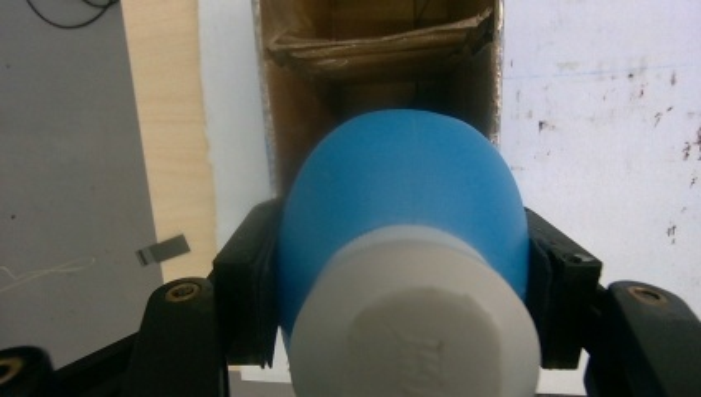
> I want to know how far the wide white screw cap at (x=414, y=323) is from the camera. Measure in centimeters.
I'd say 5.6 cm.
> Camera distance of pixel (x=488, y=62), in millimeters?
The depth is 146 mm.
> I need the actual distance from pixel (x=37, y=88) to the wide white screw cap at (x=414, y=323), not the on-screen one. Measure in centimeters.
About 134.7 cm apart.
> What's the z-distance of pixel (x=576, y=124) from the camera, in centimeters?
29.6 cm from the camera.
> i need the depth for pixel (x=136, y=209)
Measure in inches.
About 40.2 in.
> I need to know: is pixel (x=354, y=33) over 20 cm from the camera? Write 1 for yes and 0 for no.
1
